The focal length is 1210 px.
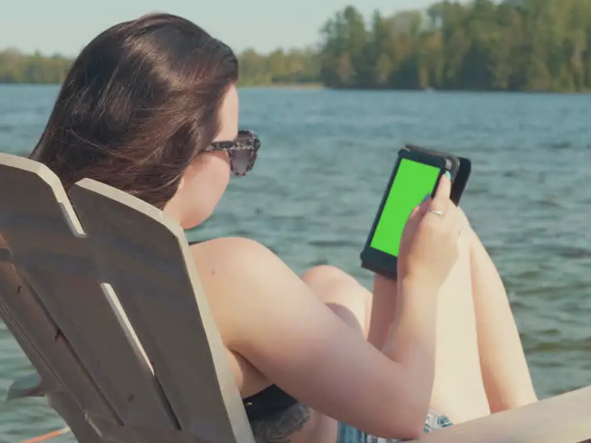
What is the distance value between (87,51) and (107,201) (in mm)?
392

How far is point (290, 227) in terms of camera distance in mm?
12665

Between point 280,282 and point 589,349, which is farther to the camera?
point 589,349

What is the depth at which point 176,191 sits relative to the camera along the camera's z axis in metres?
1.84

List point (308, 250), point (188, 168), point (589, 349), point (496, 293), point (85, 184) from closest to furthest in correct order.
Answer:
point (85, 184) → point (188, 168) → point (496, 293) → point (589, 349) → point (308, 250)

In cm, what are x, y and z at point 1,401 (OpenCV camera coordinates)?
(-141, 86, 582)

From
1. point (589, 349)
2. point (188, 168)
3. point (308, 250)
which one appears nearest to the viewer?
point (188, 168)

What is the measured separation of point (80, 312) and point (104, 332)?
5 cm

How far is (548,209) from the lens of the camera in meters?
14.7

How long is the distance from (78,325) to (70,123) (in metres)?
0.30

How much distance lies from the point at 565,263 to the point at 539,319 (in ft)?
8.15

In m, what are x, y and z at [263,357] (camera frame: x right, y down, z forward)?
(-0.05, 0.19, 1.72)

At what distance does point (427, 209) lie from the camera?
195cm

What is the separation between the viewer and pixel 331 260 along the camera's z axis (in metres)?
10.2

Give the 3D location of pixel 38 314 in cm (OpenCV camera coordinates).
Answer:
(-41, 15, 194)

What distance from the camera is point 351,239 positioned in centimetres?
1163

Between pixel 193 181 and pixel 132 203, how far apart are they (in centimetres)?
34

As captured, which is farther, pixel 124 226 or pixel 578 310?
pixel 578 310

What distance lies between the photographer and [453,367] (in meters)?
2.40

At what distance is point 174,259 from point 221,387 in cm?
19

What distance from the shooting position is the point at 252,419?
1.86 m

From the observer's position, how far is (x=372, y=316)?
2.37 m

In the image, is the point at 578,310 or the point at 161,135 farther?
the point at 578,310
